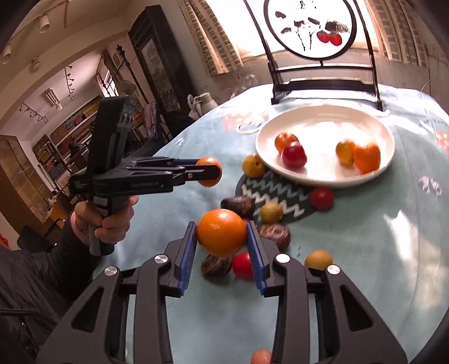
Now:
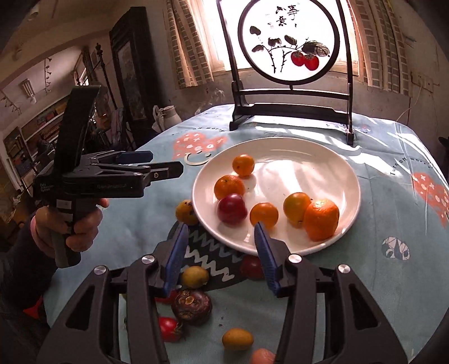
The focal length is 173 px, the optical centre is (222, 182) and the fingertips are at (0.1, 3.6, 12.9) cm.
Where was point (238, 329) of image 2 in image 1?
[318, 251]
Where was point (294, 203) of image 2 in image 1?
[344, 147]
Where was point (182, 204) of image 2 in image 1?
[248, 157]
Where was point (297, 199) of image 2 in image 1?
[345, 144]
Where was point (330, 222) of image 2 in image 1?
[376, 157]
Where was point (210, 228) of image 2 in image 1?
[280, 170]
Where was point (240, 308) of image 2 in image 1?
[315, 235]
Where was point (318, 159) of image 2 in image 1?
[356, 120]
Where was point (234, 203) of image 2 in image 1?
[295, 149]
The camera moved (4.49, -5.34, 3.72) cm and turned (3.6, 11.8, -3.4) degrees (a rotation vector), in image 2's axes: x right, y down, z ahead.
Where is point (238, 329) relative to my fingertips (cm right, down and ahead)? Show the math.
Match in image 1: (318, 251)
Lens distortion: too large to triangulate
Estimated depth ≈ 11.3 cm
Right of the camera ≈ 1.4 cm
Down from the camera ≈ 13.3 cm
From the fingertips = (right, down, depth) - fingertips = (1.4, 13.3, 11.3) - (0.1, 3.6, 12.9) = (1.3, 9.7, -1.6) cm
Is that point where the fingertips would close? no
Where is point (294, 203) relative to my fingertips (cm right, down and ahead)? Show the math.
Match in image 1: (344, 147)
Lens distortion: too large to triangulate
Estimated depth ≈ 19.1 cm
Right of the camera ≈ 8.5 cm
Down from the camera ≈ 2.4 cm
From the fingertips = (right, down, depth) - fingertips = (8.5, 2.4, 19.1) - (0.1, 3.6, 12.9) = (8.4, -1.2, 6.2) cm
Is that point where the fingertips would close? no
